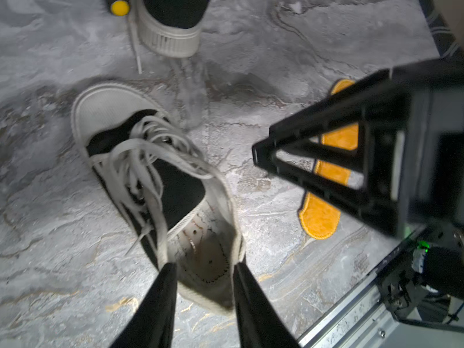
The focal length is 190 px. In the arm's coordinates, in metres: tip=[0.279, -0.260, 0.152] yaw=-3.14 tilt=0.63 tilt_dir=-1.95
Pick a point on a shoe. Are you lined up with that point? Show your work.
Shoe: pixel (169, 19)
Where the gripper would land if lowered straight down: (181, 234)
Error right in the picture ≈ -0.016 m
Error up in the picture ≈ 0.194 m
Picture right, in the arm's axes = (cos(yaw), sin(yaw)) = (cos(-3.14), sin(-3.14)) = (-1.000, -0.002)
Picture up, in the arm's axes = (-sin(yaw), cos(yaw)) = (0.002, -1.000)
Move = error right · picture right + error up · picture up = -0.016 · (-1.000, -0.002) + 0.194 · (0.002, -1.000) = (0.016, -0.194) m
Target = tip + move = (0.279, -0.260) + (0.016, -0.194) = (0.295, -0.454) m
Distance to move = √(0.016² + (-0.194)²) = 0.195 m
Lined up (within 0.02 m)? 0.195 ≥ 0.02, so no
